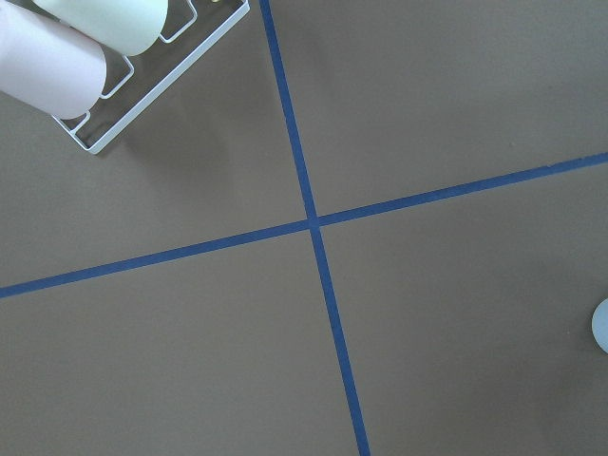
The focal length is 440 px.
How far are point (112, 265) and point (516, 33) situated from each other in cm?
46.8

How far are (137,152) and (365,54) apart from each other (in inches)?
10.00

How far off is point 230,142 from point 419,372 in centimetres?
29.0

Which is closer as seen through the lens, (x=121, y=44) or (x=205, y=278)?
(x=121, y=44)

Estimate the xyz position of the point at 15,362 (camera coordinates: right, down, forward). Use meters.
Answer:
(-0.286, 0.131, 0.435)

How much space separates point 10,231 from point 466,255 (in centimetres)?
45.8

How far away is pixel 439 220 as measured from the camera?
16.79 inches

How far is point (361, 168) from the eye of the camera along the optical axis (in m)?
0.437

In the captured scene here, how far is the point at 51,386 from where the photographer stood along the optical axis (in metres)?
0.430

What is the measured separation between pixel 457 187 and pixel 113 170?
34.6 centimetres

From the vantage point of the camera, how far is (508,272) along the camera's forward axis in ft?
1.367

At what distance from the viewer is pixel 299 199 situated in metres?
0.437

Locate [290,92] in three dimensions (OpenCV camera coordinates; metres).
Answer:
(-0.015, -0.141, 0.452)

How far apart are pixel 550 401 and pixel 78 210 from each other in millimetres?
490

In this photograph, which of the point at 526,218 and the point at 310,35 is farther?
the point at 310,35

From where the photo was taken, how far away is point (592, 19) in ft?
1.451

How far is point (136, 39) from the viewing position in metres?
0.369

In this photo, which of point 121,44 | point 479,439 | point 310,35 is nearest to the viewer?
point 121,44

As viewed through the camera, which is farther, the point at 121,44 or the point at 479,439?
the point at 479,439

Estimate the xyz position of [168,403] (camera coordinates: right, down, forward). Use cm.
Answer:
(-13.0, 16.5, 42.1)

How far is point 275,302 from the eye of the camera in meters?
0.427

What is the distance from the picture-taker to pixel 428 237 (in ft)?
1.395

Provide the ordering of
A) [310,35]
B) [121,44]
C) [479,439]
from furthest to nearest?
[310,35]
[479,439]
[121,44]
